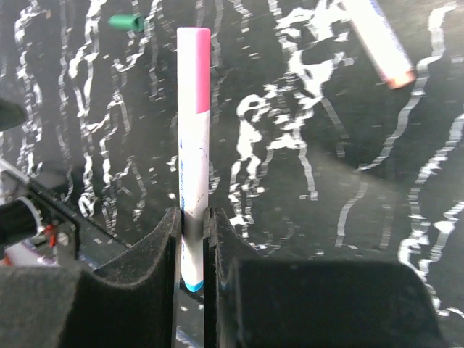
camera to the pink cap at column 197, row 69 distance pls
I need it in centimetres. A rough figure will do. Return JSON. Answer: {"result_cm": 11}
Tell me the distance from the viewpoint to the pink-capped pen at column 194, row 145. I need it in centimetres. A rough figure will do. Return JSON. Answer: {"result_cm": 13}
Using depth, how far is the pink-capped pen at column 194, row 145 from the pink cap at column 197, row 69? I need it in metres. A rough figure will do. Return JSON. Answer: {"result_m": 0.03}
